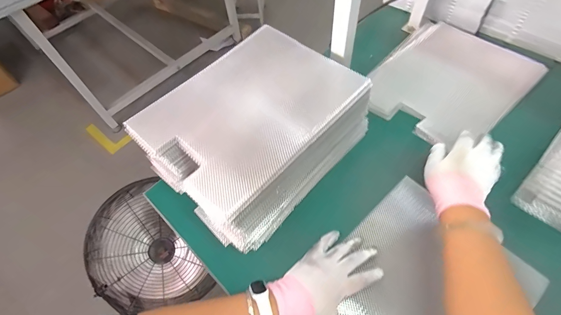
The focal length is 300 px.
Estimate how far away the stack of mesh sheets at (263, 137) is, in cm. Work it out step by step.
Edges: (208, 228), (368, 78)
Actual size ≈ 40.3 cm
Apparent size = √((368 − 208)² + (228 − 78)²) = 219 px
Depth = focal length × actual size ÷ apparent size = 300 × 40.3 ÷ 219 = 55.2 cm
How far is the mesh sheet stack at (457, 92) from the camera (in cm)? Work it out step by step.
Edges: (369, 109), (547, 68)
Actual size ≈ 40.2 cm
Apparent size = √((547 − 369)² + (109 − 68)²) = 183 px
Depth = focal length × actual size ÷ apparent size = 300 × 40.2 ÷ 183 = 65.9 cm
